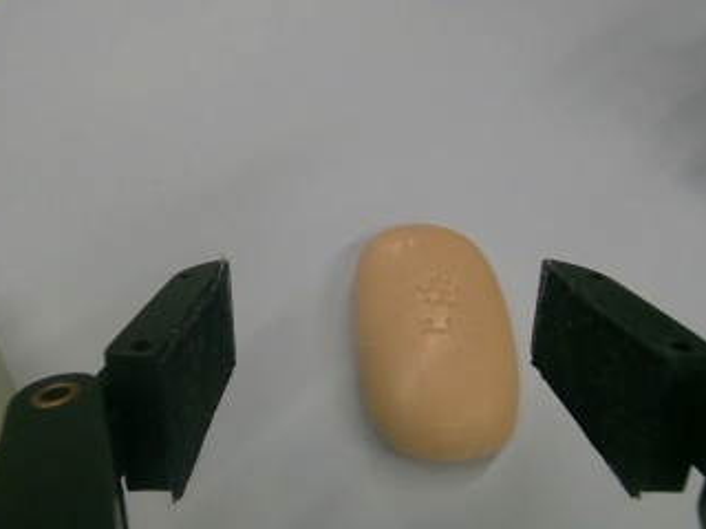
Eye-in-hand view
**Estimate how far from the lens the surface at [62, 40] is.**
about 27.1 cm

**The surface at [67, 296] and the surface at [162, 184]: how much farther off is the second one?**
about 3.5 cm

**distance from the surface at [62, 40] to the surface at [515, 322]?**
about 29.1 cm

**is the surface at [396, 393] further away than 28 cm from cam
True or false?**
false

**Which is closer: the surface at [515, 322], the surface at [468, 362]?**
the surface at [468, 362]

